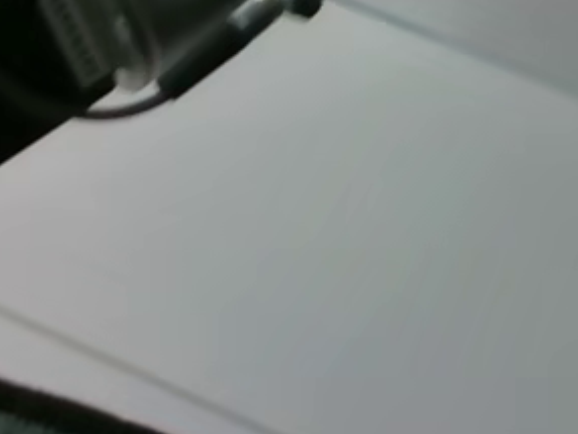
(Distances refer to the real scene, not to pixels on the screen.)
Distance (the spot at (277, 400), the spot at (41, 378)): 11.7 centimetres.
Distance (the spot at (77, 170), the spot at (364, 424)): 23.0 centimetres.
Distance (the spot at (413, 251), the spot at (152, 188)): 15.5 centimetres.
depth to the spot at (77, 170): 72.0 centimetres.
